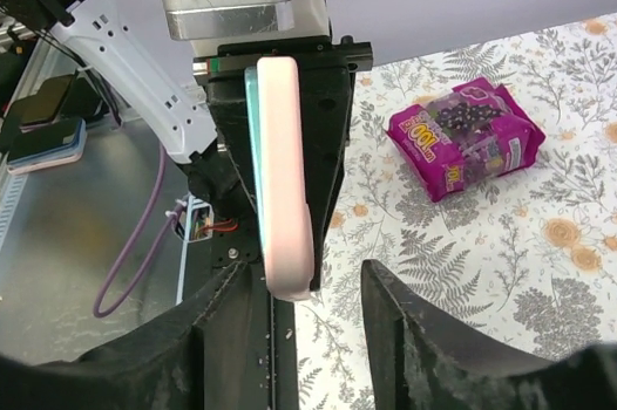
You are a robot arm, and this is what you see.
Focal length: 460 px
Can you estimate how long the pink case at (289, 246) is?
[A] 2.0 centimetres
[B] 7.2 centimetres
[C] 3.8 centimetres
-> B
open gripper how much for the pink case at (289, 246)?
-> 1.1 centimetres
